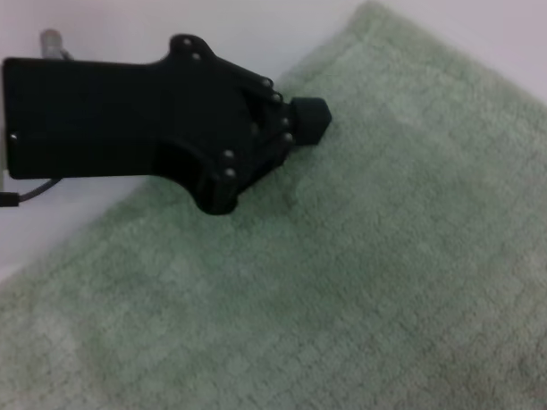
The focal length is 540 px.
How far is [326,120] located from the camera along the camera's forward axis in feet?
0.859

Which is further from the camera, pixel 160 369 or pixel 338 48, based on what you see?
pixel 338 48

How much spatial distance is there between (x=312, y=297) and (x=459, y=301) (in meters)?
0.062

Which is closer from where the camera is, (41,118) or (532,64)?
(41,118)

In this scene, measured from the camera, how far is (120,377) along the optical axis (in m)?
0.231

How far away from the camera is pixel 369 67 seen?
0.293m

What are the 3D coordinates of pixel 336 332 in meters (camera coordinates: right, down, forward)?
(0.027, 0.054, 0.229)

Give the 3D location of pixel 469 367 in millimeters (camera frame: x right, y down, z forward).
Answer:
(78, 65, 217)

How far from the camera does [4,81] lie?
0.659ft

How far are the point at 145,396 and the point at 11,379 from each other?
61 mm

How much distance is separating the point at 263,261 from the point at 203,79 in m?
0.085

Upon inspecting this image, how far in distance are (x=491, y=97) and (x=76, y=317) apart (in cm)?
22.6

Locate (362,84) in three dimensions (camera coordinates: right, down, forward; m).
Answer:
(0.047, -0.064, 0.289)

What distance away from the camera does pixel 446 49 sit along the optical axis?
0.954 feet

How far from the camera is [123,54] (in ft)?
1.076

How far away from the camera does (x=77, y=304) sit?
0.248m

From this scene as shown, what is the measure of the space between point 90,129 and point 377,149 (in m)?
0.136

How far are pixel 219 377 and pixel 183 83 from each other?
0.407 feet

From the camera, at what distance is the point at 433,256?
24.0 centimetres

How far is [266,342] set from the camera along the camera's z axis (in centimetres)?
23.1

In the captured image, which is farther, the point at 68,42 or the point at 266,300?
the point at 68,42
